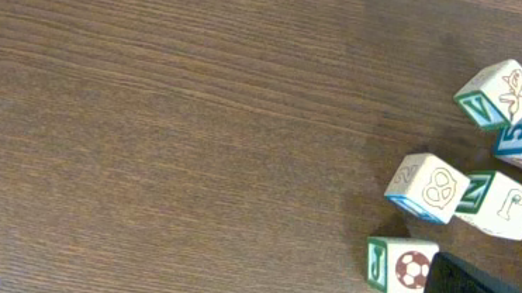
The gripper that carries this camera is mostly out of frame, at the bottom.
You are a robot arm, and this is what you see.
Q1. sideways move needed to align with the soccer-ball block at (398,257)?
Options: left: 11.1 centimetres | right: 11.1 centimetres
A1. right: 11.1 centimetres

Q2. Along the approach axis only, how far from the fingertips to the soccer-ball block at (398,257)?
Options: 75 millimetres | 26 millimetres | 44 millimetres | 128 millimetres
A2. 128 millimetres

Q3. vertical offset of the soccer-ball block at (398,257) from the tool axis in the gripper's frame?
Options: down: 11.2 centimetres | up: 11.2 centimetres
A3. down: 11.2 centimetres

